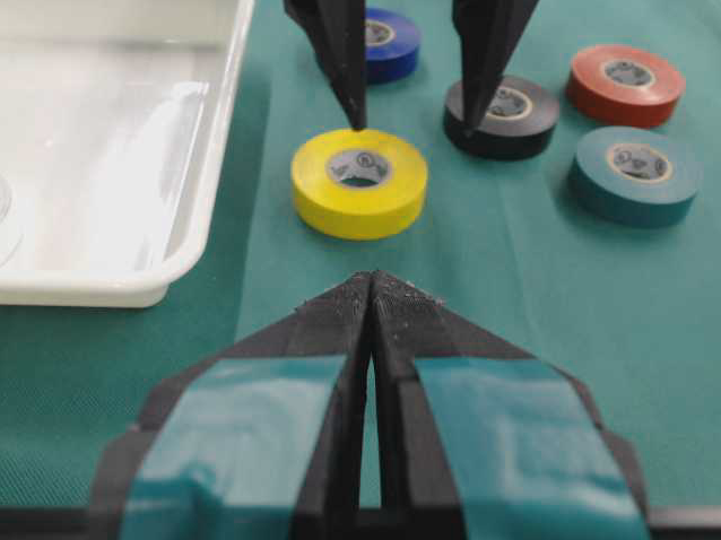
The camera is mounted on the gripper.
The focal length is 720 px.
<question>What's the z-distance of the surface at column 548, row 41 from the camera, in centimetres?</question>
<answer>Maybe 55.7 centimetres.</answer>
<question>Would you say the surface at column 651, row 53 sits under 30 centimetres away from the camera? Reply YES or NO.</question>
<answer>NO</answer>
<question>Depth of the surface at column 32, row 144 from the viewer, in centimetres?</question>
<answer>Roughly 42.7 centimetres from the viewpoint.</answer>
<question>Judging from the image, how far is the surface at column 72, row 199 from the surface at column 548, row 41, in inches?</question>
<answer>Best guess: 14.6 inches.</answer>
